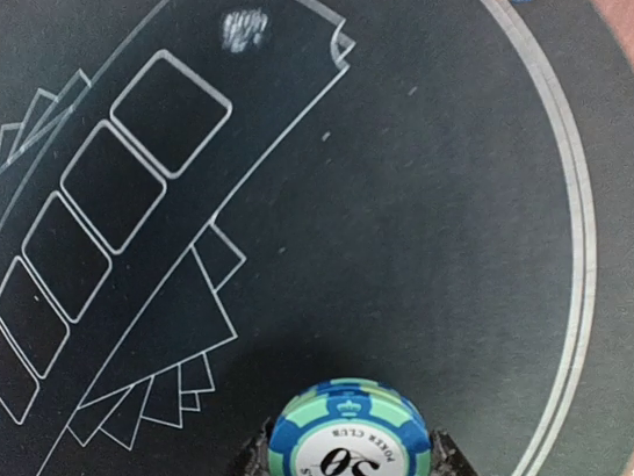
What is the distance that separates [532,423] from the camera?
0.110 m

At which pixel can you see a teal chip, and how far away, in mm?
(350, 448), 81 mm

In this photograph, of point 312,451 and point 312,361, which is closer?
point 312,451

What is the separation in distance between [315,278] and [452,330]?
0.153 ft

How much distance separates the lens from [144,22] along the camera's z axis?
139 mm

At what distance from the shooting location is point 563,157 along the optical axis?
0.116 m

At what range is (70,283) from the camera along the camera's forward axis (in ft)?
0.441

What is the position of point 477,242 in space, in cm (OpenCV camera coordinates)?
(5.1, 0.1, 11.7)

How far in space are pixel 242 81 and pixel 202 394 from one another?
110 millimetres

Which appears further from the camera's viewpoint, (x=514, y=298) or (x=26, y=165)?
(x=26, y=165)

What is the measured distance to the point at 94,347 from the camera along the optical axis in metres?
0.131

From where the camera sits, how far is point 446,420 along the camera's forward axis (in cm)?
11.4

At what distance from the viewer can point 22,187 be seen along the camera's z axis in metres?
0.141

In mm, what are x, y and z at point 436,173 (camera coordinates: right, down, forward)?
(38, -21, 121)

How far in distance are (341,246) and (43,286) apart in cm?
12.5

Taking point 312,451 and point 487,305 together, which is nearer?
point 312,451

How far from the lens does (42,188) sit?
139mm

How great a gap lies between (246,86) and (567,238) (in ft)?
0.404
